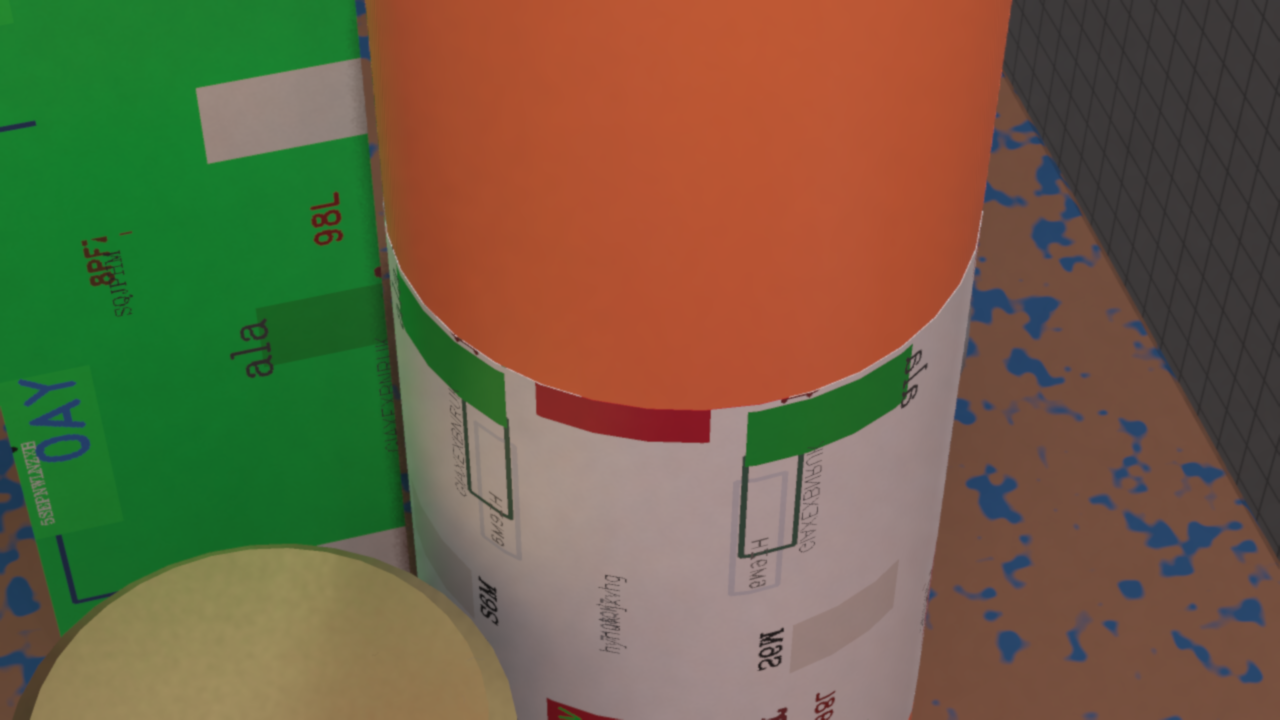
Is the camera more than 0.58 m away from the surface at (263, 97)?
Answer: no
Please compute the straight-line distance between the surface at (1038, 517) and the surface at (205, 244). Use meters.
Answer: roughly 0.192 m
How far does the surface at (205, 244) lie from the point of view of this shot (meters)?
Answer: It's 0.447 m away.
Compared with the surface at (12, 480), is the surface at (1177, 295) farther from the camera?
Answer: yes
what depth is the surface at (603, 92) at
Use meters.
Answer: 0.319 m or so.
